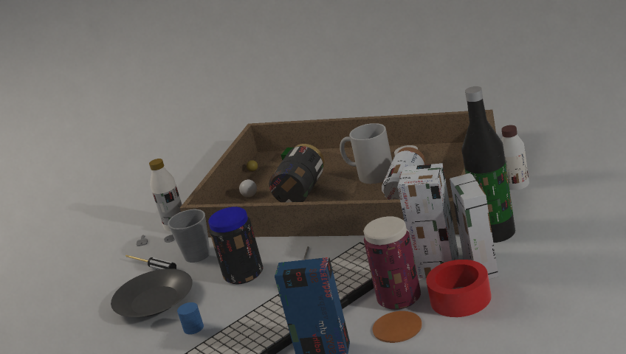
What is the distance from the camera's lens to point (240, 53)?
10.640ft

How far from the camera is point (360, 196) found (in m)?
2.24

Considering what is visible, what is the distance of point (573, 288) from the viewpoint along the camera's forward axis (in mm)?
1793

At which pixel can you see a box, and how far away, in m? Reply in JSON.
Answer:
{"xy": [312, 307], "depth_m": 1.717}

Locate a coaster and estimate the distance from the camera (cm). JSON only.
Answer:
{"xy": [397, 327], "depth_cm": 179.6}

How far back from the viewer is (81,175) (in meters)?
2.67

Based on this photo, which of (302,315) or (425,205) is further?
(425,205)

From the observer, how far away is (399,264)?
5.914ft

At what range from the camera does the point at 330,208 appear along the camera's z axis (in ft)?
6.87

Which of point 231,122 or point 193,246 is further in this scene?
point 231,122

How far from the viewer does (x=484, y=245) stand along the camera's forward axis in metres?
1.84

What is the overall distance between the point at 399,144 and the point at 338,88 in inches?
17.50

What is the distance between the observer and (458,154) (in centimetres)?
232.0

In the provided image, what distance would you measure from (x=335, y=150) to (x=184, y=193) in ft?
1.21

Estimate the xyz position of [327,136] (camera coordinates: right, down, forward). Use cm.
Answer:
(3.4, -9.5, 247.6)

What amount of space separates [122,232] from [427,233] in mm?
784

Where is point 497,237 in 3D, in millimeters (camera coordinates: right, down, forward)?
(348, 113, 1968)

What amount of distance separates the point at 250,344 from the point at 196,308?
14.4 cm
